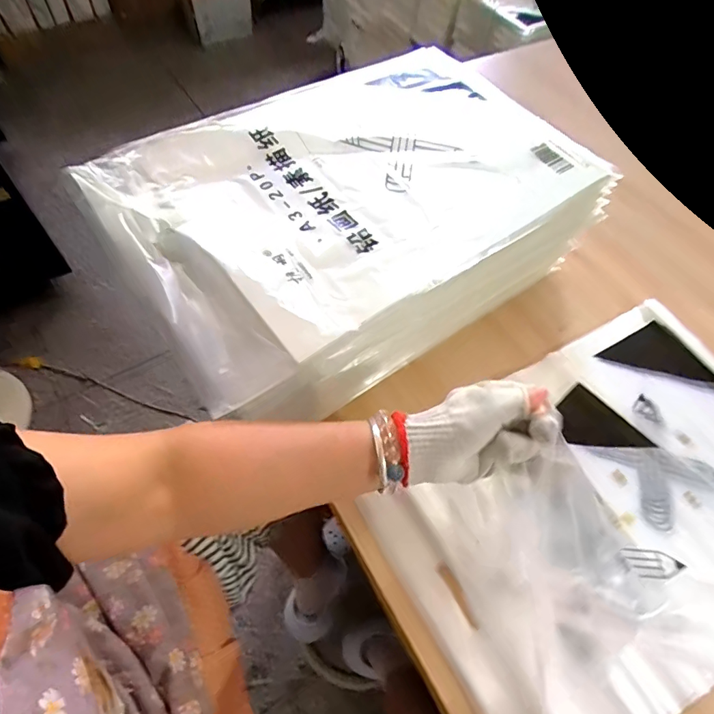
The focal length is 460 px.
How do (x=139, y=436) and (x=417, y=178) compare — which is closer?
(x=139, y=436)

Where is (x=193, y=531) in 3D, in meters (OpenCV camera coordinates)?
(-0.118, 0.126, 0.331)

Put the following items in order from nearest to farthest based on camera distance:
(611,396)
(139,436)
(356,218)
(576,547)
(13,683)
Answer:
(13,683) → (139,436) → (576,547) → (356,218) → (611,396)

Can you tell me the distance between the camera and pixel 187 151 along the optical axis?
0.485 metres

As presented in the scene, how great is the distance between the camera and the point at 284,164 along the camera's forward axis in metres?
0.484

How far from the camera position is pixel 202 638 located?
0.463m

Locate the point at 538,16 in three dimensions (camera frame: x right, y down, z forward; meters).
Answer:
(0.612, -1.149, 1.551)

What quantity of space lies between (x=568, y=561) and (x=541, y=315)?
0.348 metres

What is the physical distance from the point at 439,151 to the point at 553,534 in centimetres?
40.7

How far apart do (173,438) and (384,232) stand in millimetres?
262

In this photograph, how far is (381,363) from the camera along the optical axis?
0.501 metres

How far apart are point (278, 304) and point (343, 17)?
7.448ft

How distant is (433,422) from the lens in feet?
1.149

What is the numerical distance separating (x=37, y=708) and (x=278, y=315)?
0.267 m

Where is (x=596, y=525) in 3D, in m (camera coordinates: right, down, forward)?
(0.190, 0.134, 0.364)

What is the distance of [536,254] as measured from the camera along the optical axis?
541 millimetres

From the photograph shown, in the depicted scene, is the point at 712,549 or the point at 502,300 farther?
the point at 502,300

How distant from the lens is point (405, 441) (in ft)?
1.147

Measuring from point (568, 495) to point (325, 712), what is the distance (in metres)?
1.094

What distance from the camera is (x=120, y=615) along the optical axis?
0.425 m

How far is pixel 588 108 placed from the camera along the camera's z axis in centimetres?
119.6

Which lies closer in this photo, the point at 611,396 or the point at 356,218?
the point at 356,218

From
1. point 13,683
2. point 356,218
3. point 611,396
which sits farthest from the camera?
point 611,396
